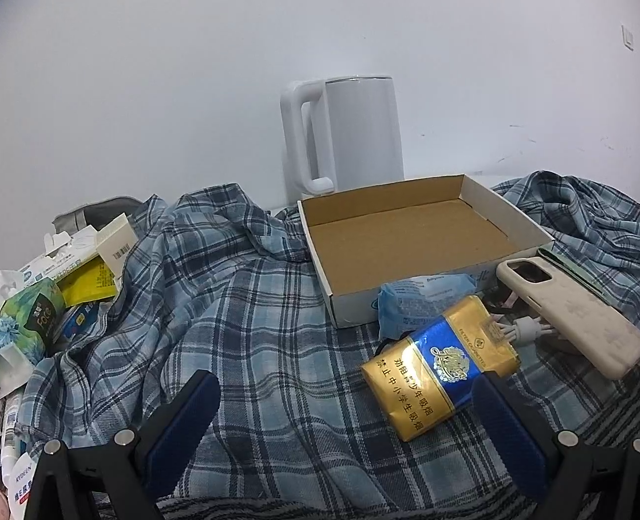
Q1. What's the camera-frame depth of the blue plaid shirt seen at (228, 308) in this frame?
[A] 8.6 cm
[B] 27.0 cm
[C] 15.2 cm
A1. B

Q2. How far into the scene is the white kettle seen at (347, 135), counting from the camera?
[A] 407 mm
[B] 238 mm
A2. A

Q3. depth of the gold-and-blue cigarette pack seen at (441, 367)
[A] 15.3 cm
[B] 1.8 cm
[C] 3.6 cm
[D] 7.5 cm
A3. A

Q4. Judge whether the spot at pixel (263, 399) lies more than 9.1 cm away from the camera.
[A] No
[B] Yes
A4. B

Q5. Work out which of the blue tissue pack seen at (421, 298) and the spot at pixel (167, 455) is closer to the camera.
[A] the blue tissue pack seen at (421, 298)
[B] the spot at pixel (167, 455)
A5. B

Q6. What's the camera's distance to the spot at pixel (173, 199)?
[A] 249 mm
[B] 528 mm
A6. B

